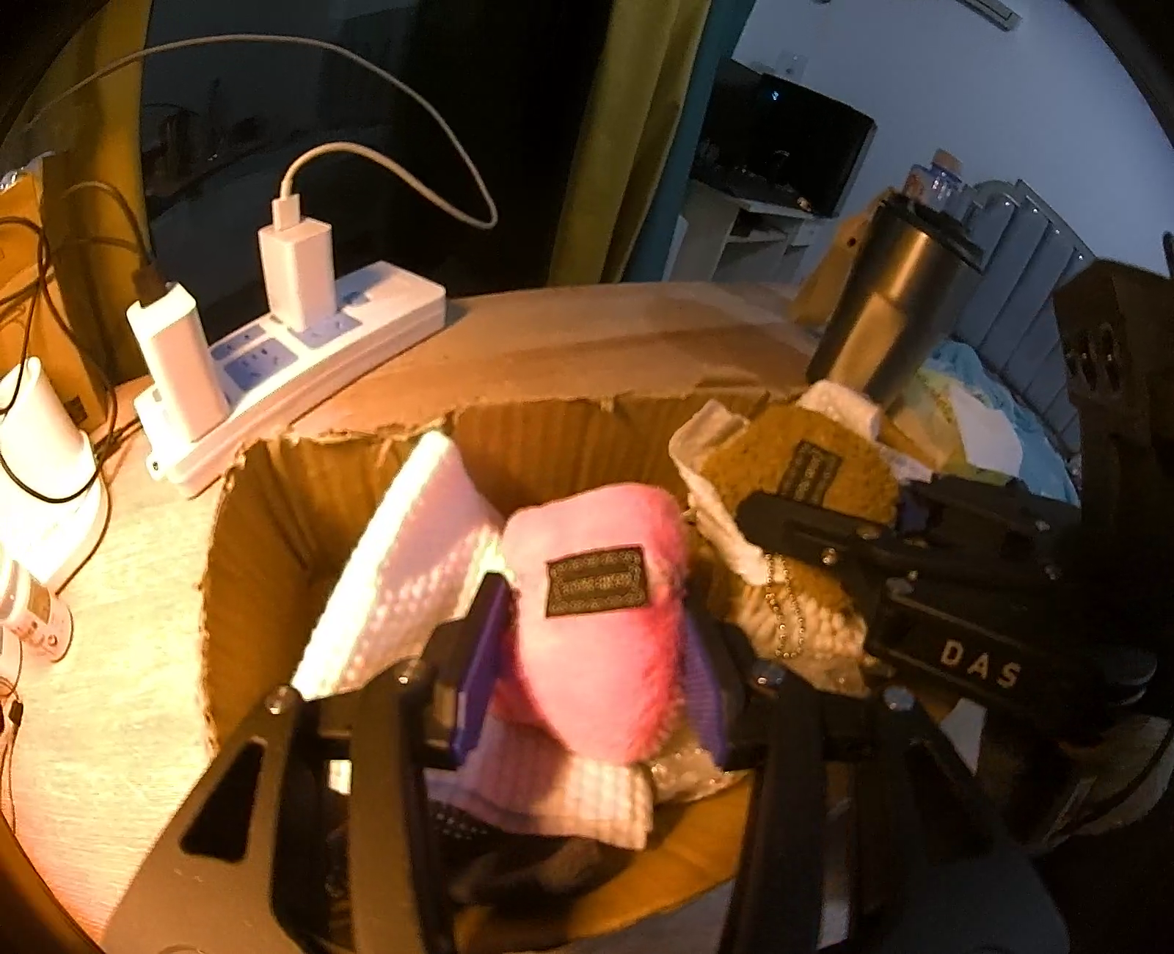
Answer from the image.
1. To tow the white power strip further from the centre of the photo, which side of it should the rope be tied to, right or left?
Left.
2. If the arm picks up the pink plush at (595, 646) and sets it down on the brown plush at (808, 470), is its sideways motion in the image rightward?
Yes.
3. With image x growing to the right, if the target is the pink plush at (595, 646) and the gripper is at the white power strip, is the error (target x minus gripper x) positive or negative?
Positive.
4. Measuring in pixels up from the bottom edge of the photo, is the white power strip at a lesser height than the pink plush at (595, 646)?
No.
